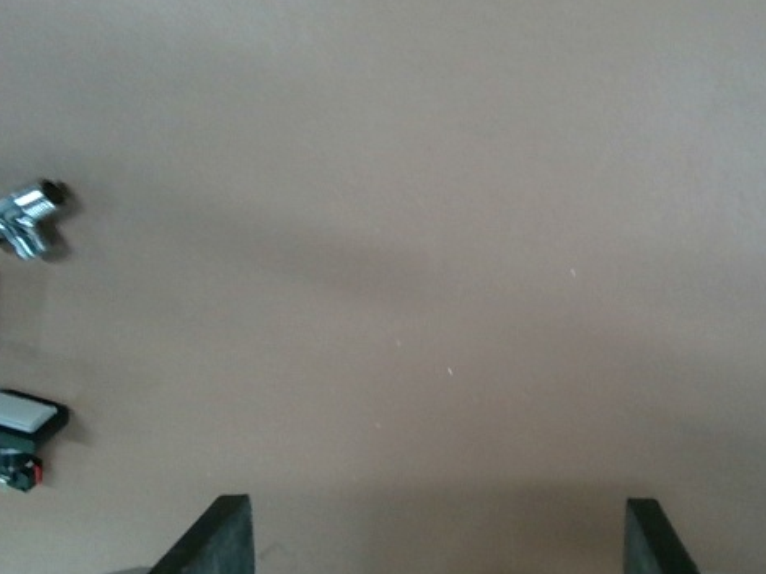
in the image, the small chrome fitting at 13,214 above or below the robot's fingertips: above
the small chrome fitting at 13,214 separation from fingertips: 33 centimeters
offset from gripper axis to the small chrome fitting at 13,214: 25 centimeters to the left, 9 centimeters up
